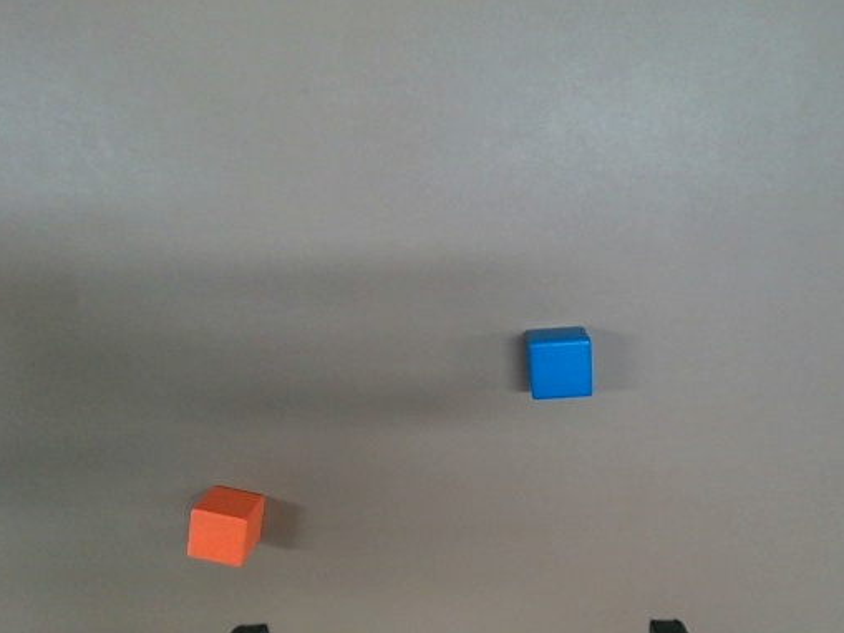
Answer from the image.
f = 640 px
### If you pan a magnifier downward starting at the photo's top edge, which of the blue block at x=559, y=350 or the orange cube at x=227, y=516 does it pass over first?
The blue block.

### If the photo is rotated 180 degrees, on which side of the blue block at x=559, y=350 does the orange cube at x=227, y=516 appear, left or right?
Right.

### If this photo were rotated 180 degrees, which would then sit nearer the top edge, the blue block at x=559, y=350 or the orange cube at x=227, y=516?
The orange cube.

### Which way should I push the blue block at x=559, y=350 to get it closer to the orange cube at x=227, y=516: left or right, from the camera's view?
Left.

